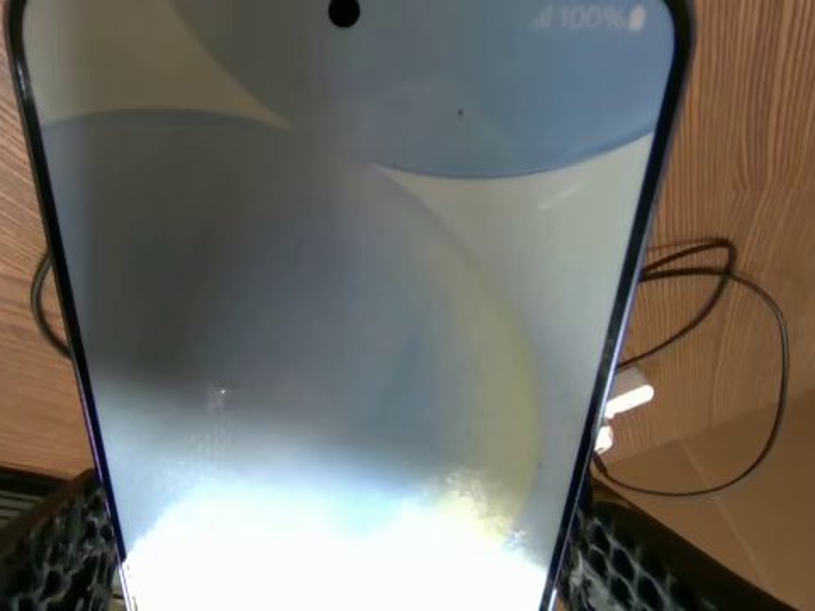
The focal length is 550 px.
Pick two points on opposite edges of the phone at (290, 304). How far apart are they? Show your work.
Physical size: about 7.1 cm
Endpoints: (63, 304), (629, 304)
Size in pixels = 629 - 63 = 566 px
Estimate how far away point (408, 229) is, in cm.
6.5
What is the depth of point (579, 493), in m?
0.081
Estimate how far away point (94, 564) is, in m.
0.082
